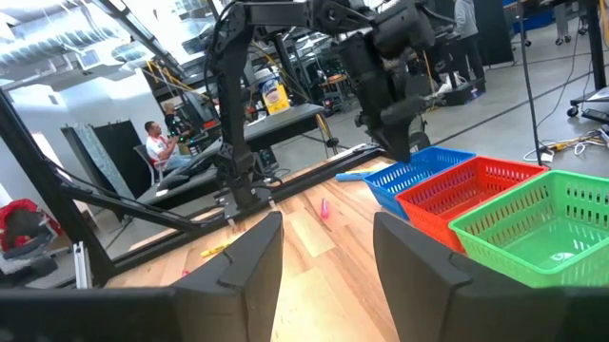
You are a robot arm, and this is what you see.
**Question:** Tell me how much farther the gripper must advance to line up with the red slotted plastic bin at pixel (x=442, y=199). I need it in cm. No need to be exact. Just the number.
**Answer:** 32

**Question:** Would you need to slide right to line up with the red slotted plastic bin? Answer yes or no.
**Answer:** Yes.

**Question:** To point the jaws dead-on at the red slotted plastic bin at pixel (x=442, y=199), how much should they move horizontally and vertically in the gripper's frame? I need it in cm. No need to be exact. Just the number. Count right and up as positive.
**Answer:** 20, -14

